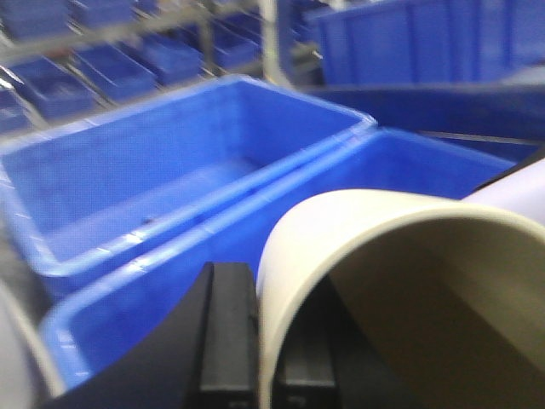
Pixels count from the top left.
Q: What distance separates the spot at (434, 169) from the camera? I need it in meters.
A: 0.480 meters
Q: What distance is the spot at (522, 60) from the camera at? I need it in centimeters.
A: 69.0 centimeters
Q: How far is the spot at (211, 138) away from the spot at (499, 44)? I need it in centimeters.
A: 48.6 centimeters
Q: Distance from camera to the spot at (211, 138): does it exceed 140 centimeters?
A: No
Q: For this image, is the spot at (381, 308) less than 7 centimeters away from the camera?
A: No
